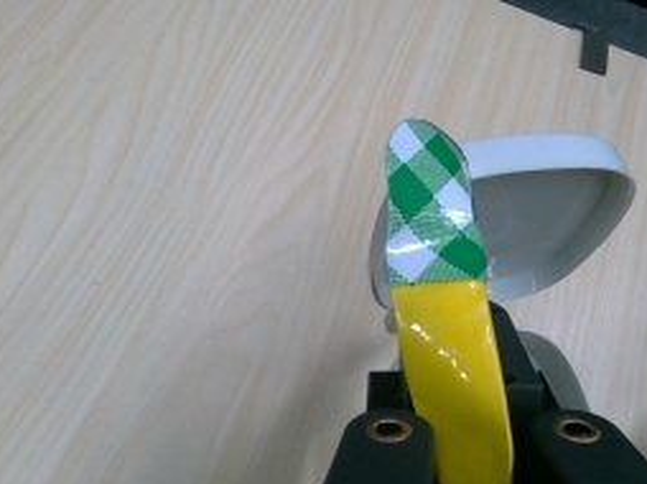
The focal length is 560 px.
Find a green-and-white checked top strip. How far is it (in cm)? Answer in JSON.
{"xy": [434, 250], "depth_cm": 8.6}
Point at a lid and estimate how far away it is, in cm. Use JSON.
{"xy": [551, 207], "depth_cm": 17.3}
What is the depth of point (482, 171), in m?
0.135
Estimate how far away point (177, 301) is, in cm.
29.1
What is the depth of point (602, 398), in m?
0.315
